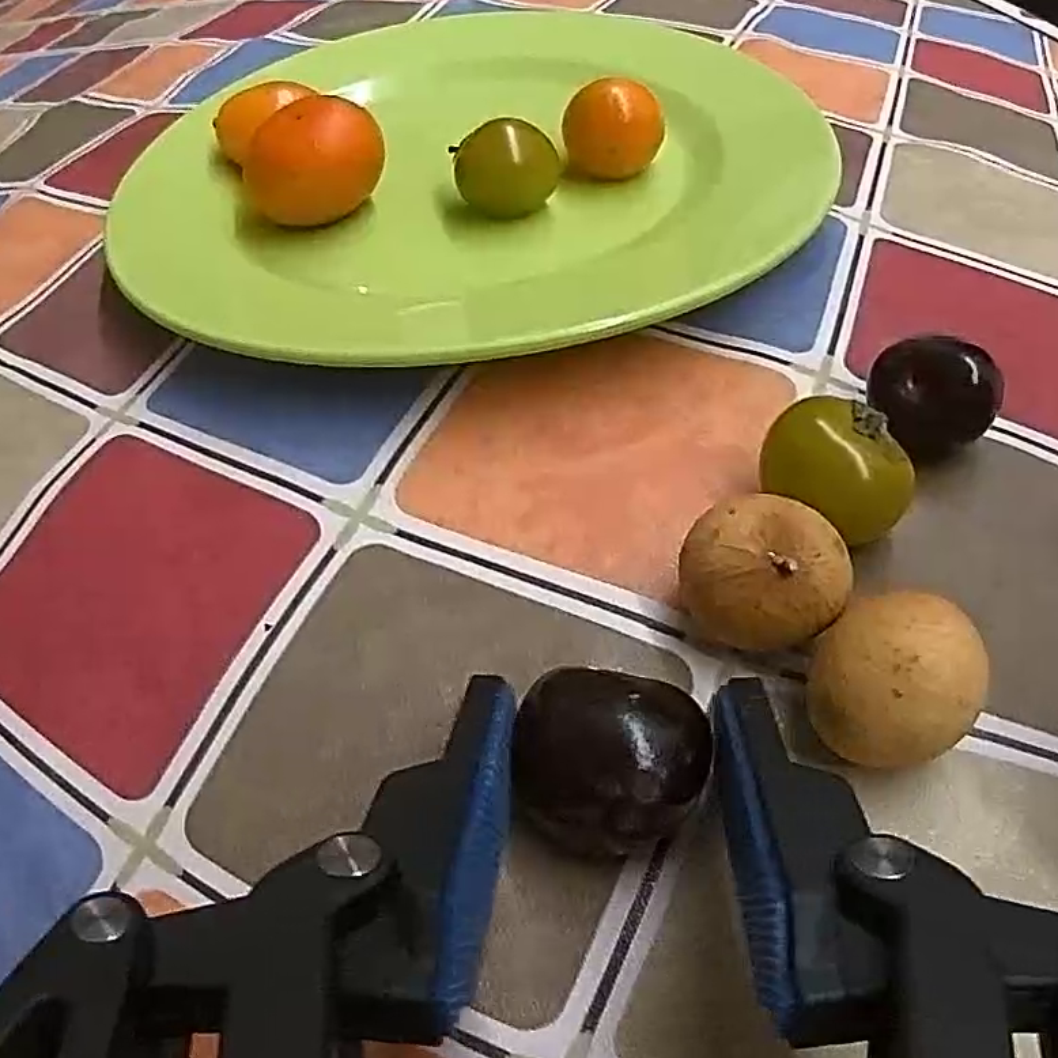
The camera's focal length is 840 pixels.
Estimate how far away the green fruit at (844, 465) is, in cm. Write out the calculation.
Actual span ≈ 2.8 cm
Opposite edges: (775, 421), (908, 507)
Span in pixels = √((908 - 775)² + (507 - 421)²) = 158 px
Distance from the camera = focal length · actual span / span in pixels = 840 · 2.8 / 158 = 14.9 cm
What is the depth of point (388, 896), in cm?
7.7
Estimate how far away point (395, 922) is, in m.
0.074
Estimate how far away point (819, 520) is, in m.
0.132
